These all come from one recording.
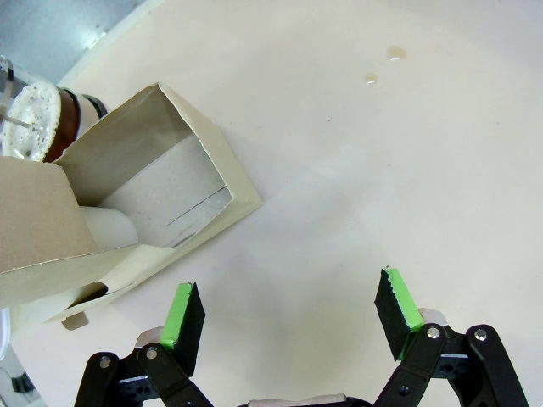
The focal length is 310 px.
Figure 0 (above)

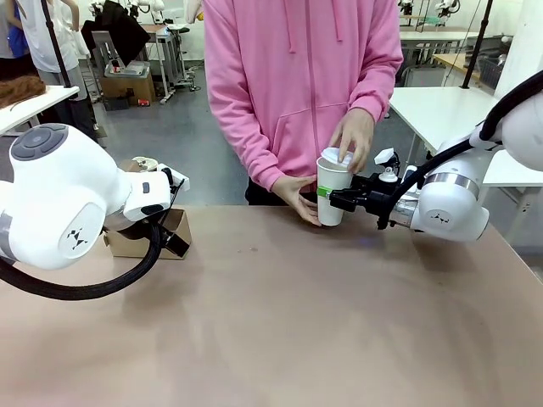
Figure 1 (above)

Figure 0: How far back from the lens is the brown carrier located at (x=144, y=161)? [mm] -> 248 mm
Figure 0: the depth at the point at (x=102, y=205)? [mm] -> 263 mm
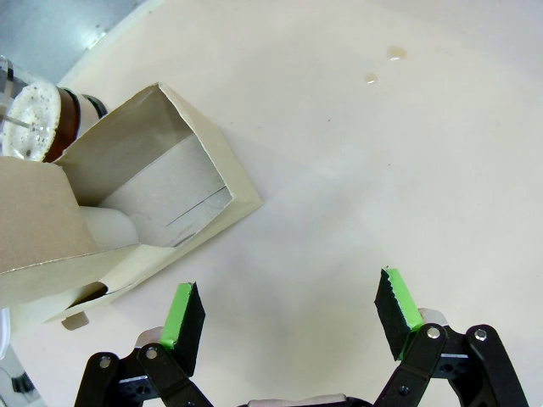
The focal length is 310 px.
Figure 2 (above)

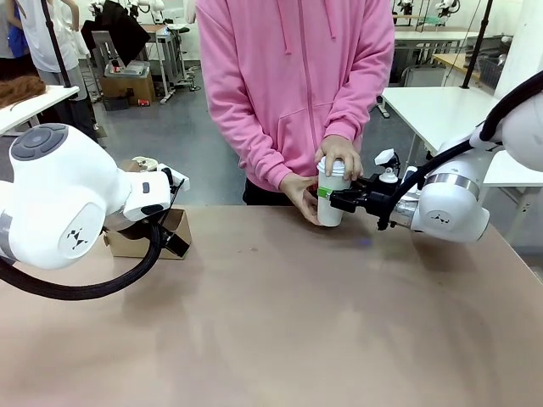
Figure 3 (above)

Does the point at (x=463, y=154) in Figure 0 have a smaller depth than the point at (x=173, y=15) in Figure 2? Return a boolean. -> True
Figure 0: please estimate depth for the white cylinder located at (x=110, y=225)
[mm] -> 219 mm
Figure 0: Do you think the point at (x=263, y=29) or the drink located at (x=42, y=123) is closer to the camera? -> The drink located at (x=42, y=123)
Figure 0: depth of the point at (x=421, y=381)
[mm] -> 66 mm
